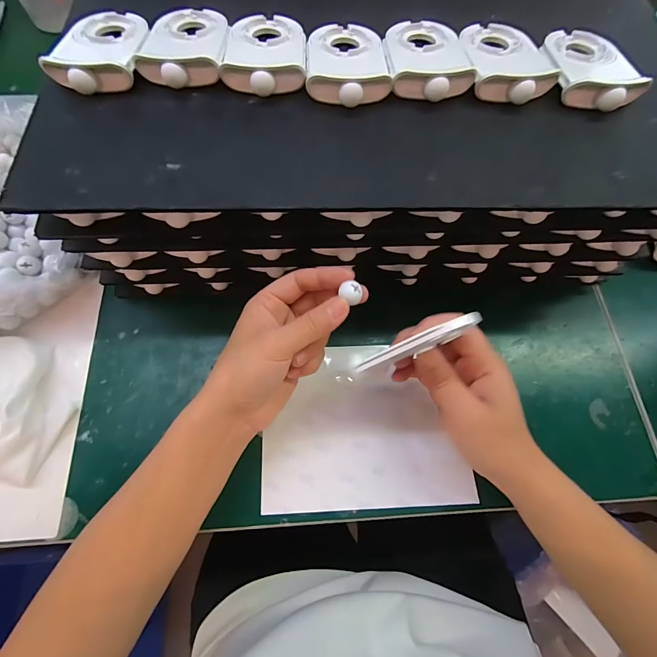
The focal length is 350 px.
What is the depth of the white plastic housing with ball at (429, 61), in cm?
25.6
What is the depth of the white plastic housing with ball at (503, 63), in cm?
25.7
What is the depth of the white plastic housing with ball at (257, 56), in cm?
25.3
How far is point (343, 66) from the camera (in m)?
0.244
